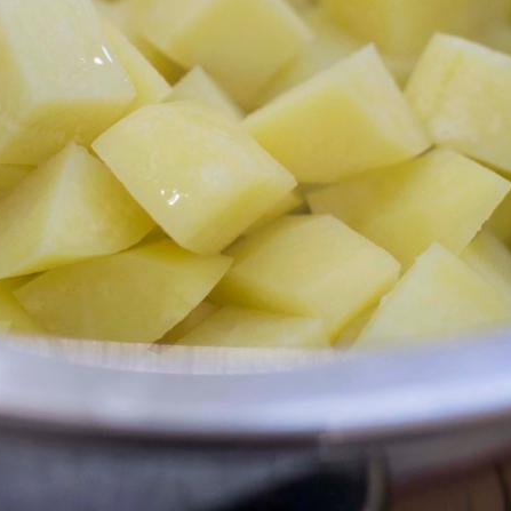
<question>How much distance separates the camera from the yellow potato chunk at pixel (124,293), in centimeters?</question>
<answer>29.0 cm</answer>
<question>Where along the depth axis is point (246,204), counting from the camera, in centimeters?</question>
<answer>29.2 cm</answer>
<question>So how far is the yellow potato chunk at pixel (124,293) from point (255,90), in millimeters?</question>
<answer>66 mm</answer>
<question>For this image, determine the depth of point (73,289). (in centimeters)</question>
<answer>29.2 cm</answer>
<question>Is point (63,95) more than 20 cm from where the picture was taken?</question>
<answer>Yes</answer>
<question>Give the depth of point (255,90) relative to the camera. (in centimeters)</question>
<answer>34.1 cm</answer>
